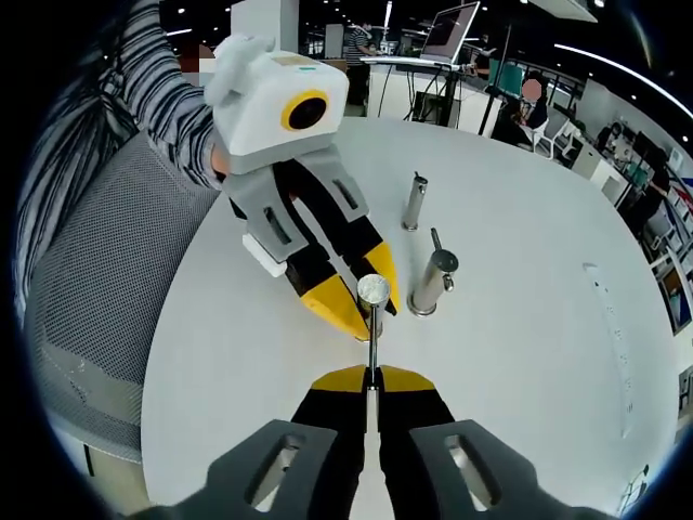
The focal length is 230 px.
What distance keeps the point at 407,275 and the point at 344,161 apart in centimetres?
22.3

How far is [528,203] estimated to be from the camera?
31.5cm

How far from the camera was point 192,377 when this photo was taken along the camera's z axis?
0.139 m

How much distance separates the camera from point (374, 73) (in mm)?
1386

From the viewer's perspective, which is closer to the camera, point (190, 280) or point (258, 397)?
point (258, 397)

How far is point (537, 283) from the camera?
0.701 feet

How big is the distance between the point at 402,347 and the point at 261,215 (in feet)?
0.461

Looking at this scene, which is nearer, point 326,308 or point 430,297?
point 326,308

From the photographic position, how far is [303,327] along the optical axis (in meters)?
0.179

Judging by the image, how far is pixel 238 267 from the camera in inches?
8.27

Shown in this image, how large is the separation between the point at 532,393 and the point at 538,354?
4.2cm

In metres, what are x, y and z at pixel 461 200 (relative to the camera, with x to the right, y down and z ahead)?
(0.142, -0.090, 0.291)

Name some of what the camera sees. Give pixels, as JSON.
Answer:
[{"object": "cotter pin", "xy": [371, 346]}]

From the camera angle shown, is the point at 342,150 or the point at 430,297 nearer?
the point at 430,297

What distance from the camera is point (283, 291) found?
0.646 feet

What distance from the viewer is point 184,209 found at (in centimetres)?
23.8

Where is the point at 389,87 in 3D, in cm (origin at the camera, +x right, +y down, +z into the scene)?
(23.7, -148.1, 146.9)

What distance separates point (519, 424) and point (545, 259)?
8.54 inches
